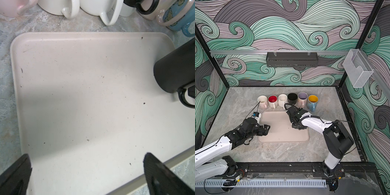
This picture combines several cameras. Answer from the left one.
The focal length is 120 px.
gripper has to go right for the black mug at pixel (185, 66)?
Yes

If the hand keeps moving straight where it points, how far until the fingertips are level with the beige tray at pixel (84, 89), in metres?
Roughly 0.136m

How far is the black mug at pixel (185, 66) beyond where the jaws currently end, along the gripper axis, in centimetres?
Roughly 15.3cm

